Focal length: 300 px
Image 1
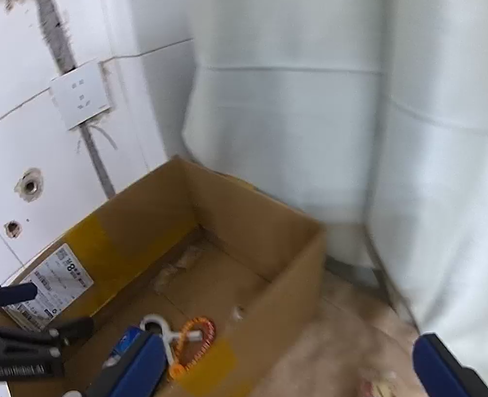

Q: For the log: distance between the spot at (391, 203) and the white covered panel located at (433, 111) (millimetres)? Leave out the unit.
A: 93
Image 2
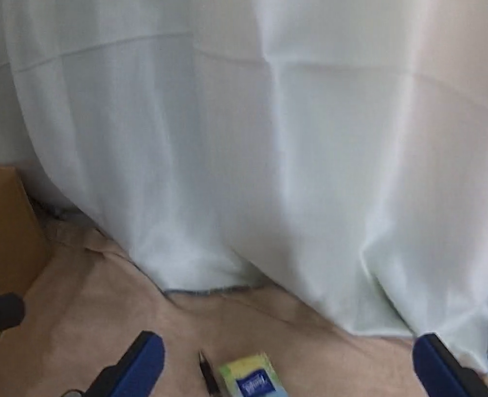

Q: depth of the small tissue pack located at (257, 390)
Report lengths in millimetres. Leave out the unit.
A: 250
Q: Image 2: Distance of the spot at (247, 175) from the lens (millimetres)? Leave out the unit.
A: 253
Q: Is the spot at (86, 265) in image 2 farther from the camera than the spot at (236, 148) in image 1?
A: Yep
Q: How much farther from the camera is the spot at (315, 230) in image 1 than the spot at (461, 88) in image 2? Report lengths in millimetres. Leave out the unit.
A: 102
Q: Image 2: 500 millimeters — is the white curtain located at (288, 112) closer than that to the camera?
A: Yep
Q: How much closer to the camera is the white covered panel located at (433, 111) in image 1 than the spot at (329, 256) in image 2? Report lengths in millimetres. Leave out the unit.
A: 120
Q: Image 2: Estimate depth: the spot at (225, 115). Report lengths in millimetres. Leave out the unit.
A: 235
